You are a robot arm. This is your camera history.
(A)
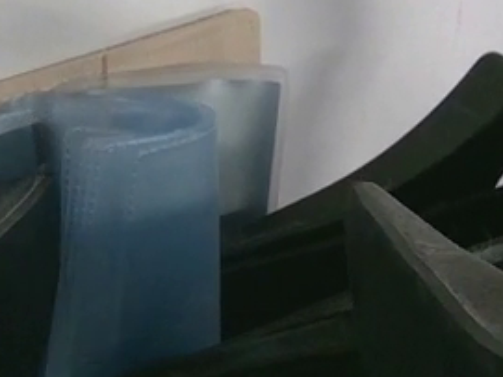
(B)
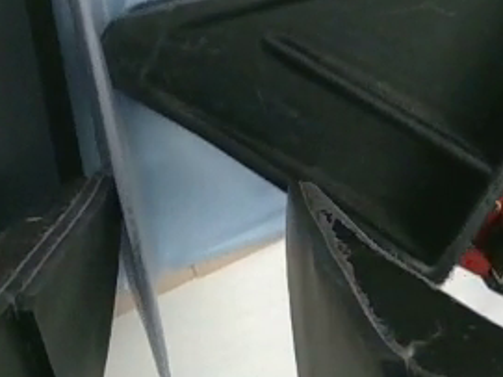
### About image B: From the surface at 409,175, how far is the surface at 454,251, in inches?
0.7

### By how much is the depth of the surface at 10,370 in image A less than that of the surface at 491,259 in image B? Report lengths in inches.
1.5

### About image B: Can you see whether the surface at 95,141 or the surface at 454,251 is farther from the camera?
surface at 95,141

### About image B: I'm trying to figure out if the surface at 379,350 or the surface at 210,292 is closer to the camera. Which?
surface at 379,350

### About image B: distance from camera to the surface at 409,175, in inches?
6.3

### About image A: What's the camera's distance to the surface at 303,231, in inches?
7.3

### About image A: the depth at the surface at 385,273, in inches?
4.4

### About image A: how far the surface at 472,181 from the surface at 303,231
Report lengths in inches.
1.7

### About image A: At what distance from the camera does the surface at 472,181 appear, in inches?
7.7

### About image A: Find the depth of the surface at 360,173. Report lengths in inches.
7.9

